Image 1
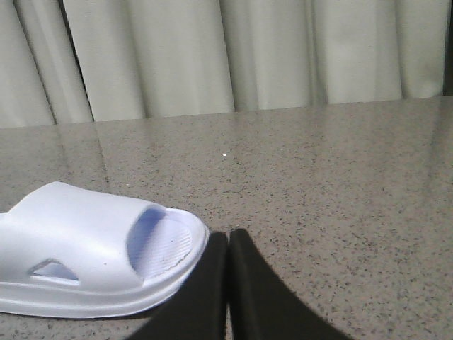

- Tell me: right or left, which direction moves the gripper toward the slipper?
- left
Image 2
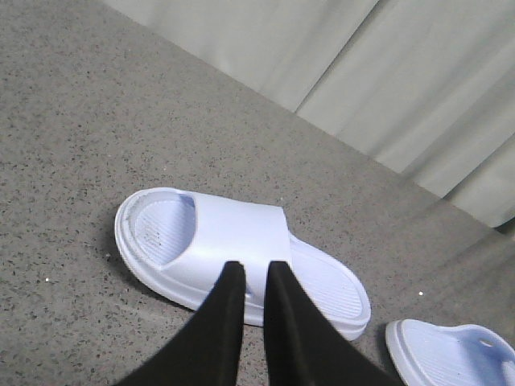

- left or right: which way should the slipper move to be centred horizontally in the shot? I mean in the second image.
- right
